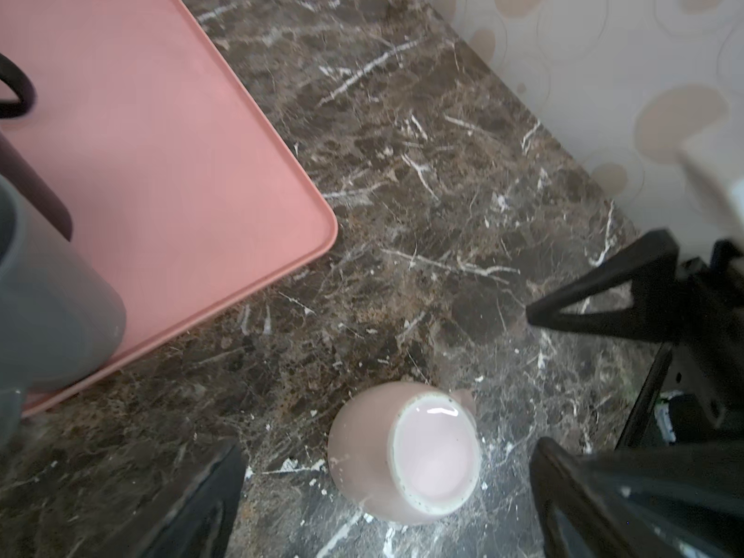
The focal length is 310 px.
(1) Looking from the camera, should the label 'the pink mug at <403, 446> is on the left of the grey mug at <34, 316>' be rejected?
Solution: Yes.
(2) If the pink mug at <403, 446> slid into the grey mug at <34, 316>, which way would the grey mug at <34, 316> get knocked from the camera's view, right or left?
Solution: Left.
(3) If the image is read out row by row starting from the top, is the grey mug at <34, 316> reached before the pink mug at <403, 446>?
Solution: Yes.
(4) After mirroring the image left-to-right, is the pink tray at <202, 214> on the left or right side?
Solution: Right.
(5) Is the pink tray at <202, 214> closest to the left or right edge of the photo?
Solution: Left.
